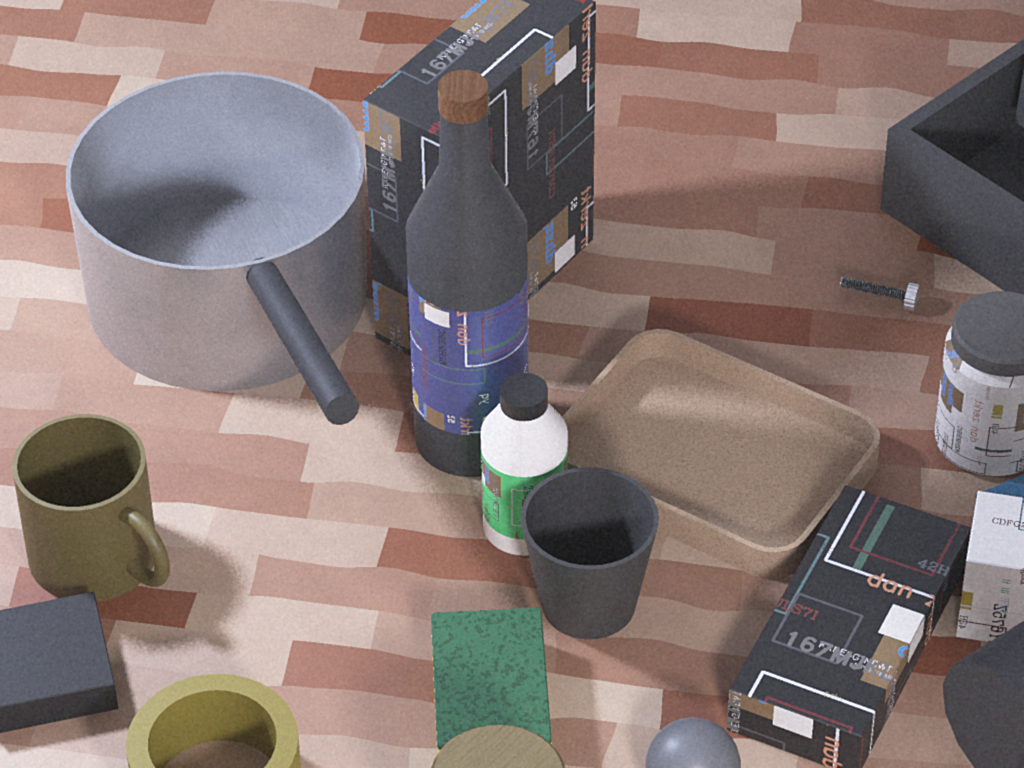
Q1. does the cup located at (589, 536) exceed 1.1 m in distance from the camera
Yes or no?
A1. yes

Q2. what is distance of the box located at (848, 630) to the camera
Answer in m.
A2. 1.96 m

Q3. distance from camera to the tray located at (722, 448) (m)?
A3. 2.12 m

